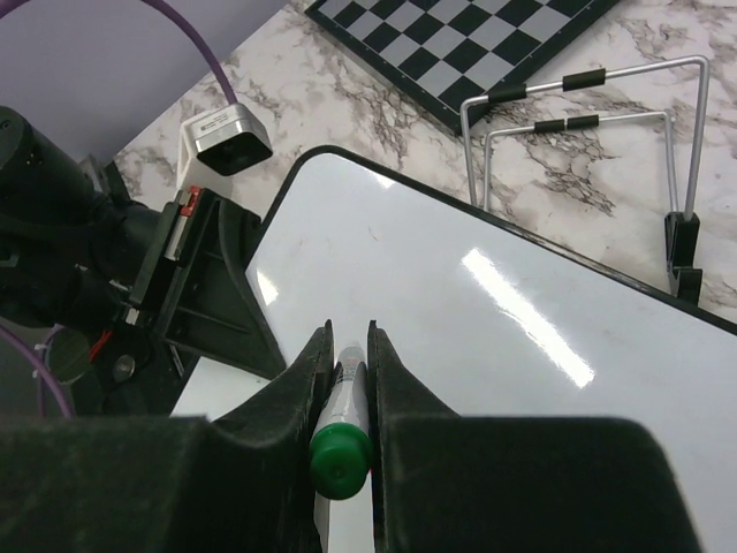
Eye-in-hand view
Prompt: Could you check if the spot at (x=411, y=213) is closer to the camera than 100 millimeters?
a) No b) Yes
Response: a

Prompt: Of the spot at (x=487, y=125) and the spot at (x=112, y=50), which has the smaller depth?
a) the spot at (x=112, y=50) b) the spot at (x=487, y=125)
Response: b

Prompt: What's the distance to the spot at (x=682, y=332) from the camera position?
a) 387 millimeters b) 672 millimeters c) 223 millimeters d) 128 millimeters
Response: c

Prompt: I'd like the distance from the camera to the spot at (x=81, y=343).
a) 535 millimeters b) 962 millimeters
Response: a

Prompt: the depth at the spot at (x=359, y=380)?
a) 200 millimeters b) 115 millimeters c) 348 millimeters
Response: b

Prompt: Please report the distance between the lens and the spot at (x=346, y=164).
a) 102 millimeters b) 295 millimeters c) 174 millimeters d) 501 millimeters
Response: b

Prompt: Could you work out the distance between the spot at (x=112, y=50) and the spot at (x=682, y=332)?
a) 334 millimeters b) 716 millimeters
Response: b

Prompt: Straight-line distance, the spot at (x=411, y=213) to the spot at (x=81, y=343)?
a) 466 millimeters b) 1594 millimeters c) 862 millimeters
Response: a

